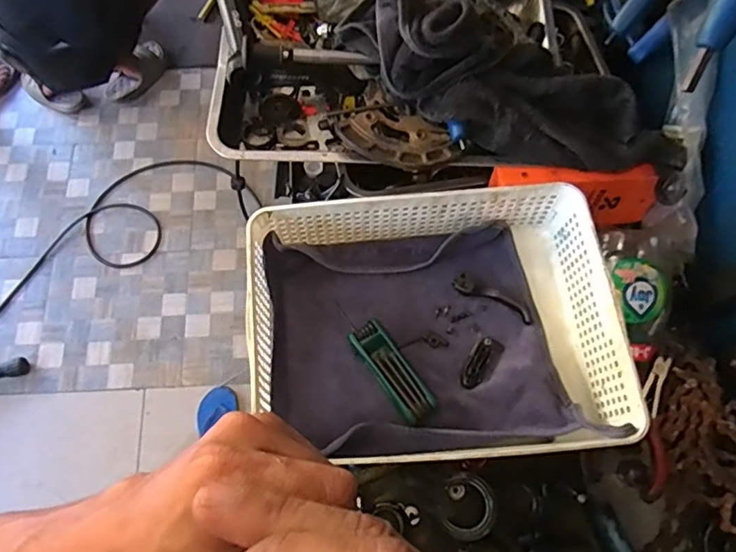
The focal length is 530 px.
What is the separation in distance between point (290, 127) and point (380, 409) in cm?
33.7

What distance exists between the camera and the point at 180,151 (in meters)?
1.631

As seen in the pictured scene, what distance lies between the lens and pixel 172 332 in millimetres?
1443

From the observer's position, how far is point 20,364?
134.9 cm

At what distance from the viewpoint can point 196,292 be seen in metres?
1.495

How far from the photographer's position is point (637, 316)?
1.783 feet

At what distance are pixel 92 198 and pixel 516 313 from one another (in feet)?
4.741

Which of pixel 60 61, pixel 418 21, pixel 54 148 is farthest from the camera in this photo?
pixel 54 148

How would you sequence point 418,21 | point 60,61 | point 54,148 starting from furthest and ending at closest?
point 54,148 → point 60,61 → point 418,21

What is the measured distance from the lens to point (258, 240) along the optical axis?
539 mm

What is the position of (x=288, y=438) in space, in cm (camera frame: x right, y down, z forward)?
(-3.4, 7.0, 22.7)

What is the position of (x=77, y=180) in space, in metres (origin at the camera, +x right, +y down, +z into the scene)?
(-0.897, -0.293, 1.586)

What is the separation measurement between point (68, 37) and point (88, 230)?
0.526 metres

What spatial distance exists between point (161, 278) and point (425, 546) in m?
1.208

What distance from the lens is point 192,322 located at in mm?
1464

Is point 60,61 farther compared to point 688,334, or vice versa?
point 60,61

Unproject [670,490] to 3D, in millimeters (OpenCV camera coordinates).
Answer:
(288, 205, 531)

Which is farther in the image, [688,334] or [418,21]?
[688,334]

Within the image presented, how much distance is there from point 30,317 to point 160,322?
1.196 ft

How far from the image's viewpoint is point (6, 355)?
54.52 inches

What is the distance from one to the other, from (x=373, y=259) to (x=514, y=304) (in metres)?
0.155

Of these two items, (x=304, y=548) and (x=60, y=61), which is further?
(x=60, y=61)

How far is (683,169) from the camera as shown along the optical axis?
556 mm
